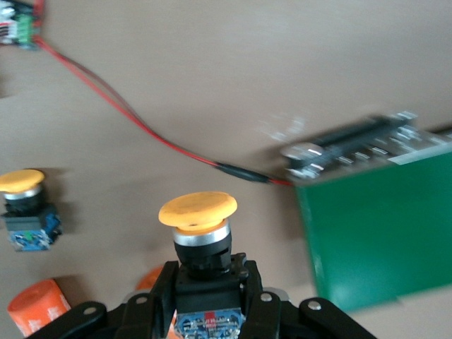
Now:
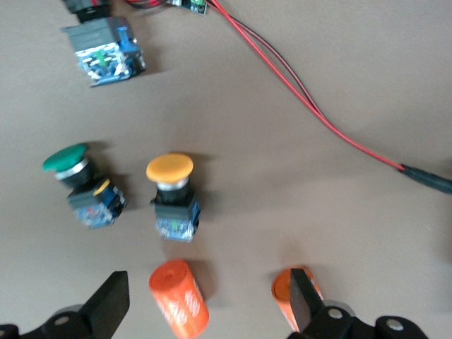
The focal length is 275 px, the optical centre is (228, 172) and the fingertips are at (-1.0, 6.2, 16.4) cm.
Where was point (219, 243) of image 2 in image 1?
[86, 254]
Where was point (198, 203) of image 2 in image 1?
[56, 214]
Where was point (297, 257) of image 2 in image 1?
[160, 258]
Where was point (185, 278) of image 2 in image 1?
[48, 294]
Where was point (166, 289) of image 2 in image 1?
[26, 309]
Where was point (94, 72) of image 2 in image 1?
out of view
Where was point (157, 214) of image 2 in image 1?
[8, 227]
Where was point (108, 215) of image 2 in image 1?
out of view
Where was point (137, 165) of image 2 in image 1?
out of view
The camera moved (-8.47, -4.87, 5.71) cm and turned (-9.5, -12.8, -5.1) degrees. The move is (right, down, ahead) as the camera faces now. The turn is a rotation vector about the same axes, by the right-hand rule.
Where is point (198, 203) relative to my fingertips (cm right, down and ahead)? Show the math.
In image 1: (56, 214)
Lens distortion: small
Without the rotation = (56, 214) rotated by (9.5, 12.8, 5.1) degrees = (132, 155)
Shift in x = 132 − 198 = -66 px
Pixels from centre = 132 − 228 = -96 px
Depth = (focal length × move right − pixels from centre × move ahead) ÷ shift = (275 × (-8.47) − (-96) × 5.71) ÷ (-66) = (-2329.25 − (-548.16)) ÷ (-66) = -1781.09 ÷ (-66) = 27.0 cm
Right of the camera = (x − centre x) × depth ÷ focal length = (198 − 228) × 27.0 ÷ 275 = -2.9 cm
Down from the camera = (y − centre y) × depth ÷ focal length = (203 − 172) × 27.0 ÷ 275 = 3.0 cm
Offset = (right, down, depth) − fingertips = (-2.9, 3.0, 27.0) − (-1.0, 6.2, 16.4) = (-1.9, -3.2, 10.6) cm
Is that point where the fingertips would close? no
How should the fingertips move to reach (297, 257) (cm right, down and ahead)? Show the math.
In image 1: (160, 258)
Lens distortion: small
Without the rotation = (160, 258) rotated by (9.5, 12.8, 5.1) degrees = (219, 205)
Shift in x = 219 − 297 = -78 px
Pixels from centre = 219 − 228 = -9 px
Depth = (focal length × move right − pixels from centre × move ahead) ÷ shift = (275 × (-8.47) − (-9) × 5.71) ÷ (-78) = (-2329.25 − (-51.39)) ÷ (-78) = -2277.86 ÷ (-78) = 29.2 cm
Right of the camera = (x − centre x) × depth ÷ focal length = (297 − 228) × 29.2 ÷ 275 = 7.3 cm
Down from the camera = (y − centre y) × depth ÷ focal length = (257 − 172) × 29.2 ÷ 275 = 9.0 cm
Offset = (right, down, depth) − fingertips = (7.3, 9.0, 29.2) − (-1.0, 6.2, 16.4) = (8.3, 2.8, 12.8) cm
Is that point where the fingertips would close? no
